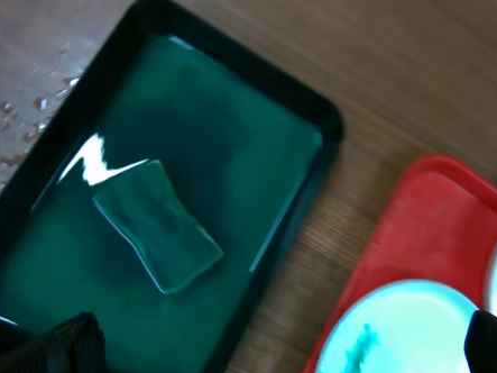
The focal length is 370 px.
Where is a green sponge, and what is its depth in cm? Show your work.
Position in the image: (136, 200)
Edge pixels: (120, 173), (195, 278)
Size in pixels = √((195 - 120)² + (278 - 173)²) = 129 px
Real size ≈ 10.0 cm
Distance from the camera = focal length × real size / size in pixels = 370 × 10.0 / 129 = 28.7 cm
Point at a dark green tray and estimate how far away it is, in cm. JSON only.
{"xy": [156, 21], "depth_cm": 28.2}
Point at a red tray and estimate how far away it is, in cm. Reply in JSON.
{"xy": [450, 214], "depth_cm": 35.2}
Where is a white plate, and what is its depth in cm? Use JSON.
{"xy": [393, 361], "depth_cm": 32.3}
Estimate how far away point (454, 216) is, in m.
0.353
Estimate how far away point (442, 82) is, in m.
0.366
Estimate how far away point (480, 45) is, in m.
0.381
